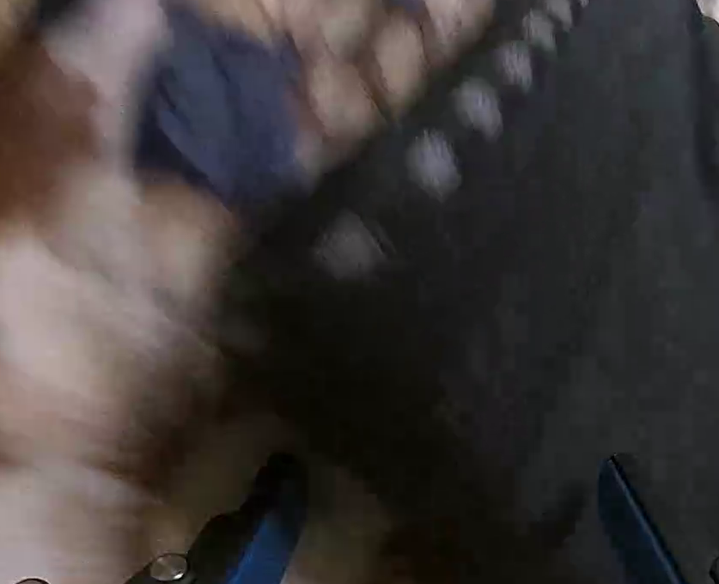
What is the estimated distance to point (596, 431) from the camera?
5.46 inches

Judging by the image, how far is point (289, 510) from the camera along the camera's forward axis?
0.350 ft

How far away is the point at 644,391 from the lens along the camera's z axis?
15.5 cm

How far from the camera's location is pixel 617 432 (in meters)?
0.144

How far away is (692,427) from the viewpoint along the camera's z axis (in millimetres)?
170

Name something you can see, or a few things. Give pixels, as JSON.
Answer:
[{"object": "small black knit garment", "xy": [533, 254]}]
